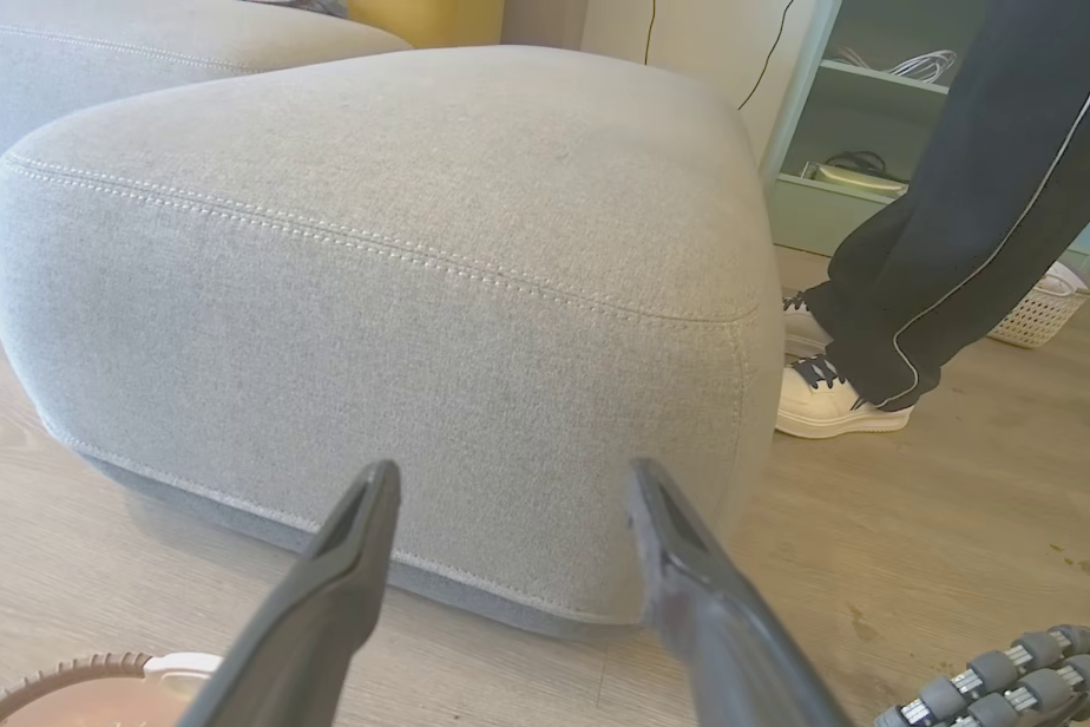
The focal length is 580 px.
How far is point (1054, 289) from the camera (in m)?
1.172
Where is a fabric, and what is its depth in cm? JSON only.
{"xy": [1055, 113], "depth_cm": 52.5}
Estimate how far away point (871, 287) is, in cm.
78.9
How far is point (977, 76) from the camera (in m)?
0.583
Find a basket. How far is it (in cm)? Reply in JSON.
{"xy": [1059, 293], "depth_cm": 117.4}
